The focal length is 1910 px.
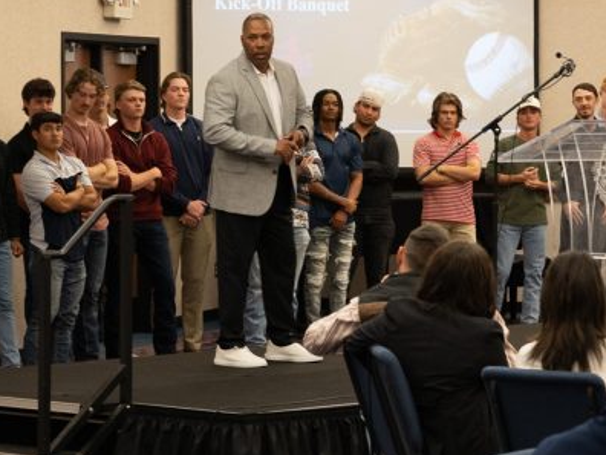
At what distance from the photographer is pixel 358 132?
12.9 m

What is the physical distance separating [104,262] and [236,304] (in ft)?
8.48

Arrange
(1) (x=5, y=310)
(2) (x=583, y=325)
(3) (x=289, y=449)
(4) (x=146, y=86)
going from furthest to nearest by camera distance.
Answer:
(4) (x=146, y=86)
(1) (x=5, y=310)
(3) (x=289, y=449)
(2) (x=583, y=325)

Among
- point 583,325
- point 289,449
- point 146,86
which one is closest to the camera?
point 583,325

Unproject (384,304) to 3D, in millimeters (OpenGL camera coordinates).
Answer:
(284, -266, -6624)

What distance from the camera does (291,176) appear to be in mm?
8608

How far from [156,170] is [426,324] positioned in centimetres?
530

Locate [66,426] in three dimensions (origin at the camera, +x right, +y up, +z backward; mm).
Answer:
(-994, -836, -7991)

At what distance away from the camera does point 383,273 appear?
42.2 ft

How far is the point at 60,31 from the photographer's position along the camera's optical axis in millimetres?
12590

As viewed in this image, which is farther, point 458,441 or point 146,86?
point 146,86

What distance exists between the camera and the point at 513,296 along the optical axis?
46.8 feet

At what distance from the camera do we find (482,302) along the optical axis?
20.8 feet

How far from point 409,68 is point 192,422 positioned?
7.26 meters

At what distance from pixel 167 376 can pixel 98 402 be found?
0.92 m

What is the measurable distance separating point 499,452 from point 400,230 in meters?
8.08

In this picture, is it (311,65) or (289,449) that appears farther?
(311,65)

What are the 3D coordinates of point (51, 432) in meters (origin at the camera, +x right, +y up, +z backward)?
(-1.07, -0.87, -8.08)

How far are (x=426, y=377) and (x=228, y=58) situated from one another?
797 centimetres

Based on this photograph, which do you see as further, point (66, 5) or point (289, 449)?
point (66, 5)

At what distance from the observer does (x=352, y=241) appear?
1244cm

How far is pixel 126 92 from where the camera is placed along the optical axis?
1135 centimetres

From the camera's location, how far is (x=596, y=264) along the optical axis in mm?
5827
